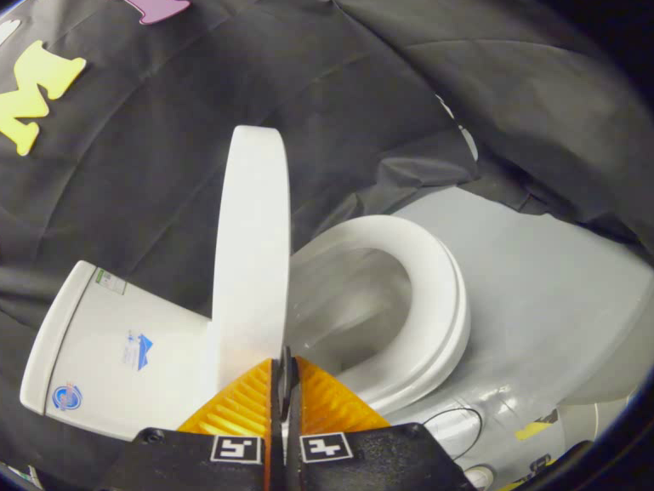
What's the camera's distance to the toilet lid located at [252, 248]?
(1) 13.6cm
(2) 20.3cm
1
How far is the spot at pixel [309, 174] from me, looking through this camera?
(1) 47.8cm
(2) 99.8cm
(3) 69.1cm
2
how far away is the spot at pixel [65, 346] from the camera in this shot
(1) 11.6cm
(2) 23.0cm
2
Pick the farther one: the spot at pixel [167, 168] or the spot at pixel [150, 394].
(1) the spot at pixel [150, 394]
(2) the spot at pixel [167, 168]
2
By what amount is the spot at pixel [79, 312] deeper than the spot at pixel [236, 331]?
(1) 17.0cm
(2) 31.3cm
1
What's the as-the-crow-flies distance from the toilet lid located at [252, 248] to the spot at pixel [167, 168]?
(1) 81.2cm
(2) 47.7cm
1
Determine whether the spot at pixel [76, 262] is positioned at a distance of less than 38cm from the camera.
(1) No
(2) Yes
1
